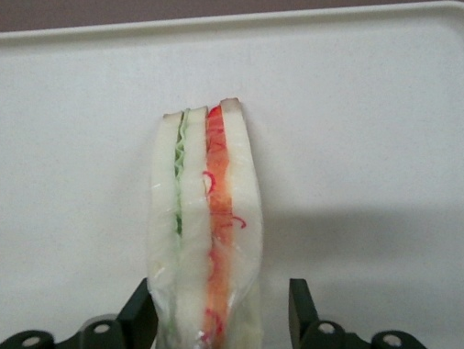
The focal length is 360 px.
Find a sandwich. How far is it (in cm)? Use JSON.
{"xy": [205, 238], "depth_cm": 14.3}
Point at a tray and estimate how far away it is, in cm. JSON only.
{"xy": [397, 137], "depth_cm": 21.7}
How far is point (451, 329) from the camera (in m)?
0.224
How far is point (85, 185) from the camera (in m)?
0.214
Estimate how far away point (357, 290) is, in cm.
22.2
